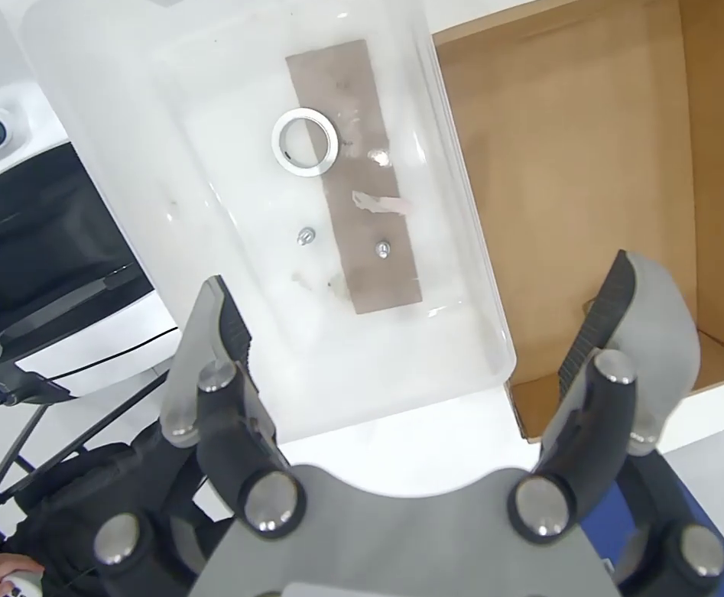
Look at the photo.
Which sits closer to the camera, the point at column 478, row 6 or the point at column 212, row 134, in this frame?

The point at column 478, row 6.

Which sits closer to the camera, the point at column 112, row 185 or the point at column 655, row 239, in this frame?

The point at column 112, row 185.

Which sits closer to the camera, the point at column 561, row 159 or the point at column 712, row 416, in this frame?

The point at column 561, row 159.

